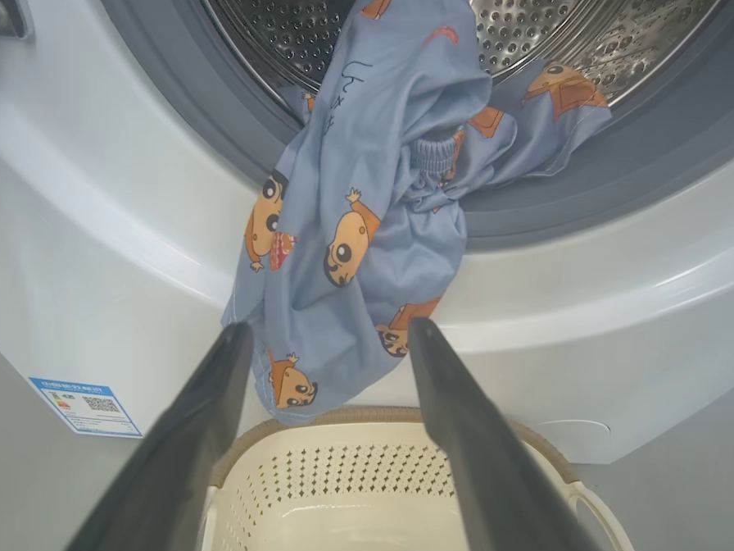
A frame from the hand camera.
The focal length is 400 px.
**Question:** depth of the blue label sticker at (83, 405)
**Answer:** Looks like 34.0 cm.

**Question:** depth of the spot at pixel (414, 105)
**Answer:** Looks like 17.3 cm.

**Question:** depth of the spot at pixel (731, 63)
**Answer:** Looks like 18.4 cm.

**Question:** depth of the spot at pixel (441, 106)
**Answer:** Looks like 17.7 cm.

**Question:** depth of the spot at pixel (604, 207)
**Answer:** Looks like 21.3 cm.

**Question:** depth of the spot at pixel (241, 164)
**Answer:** Looks like 18.8 cm.

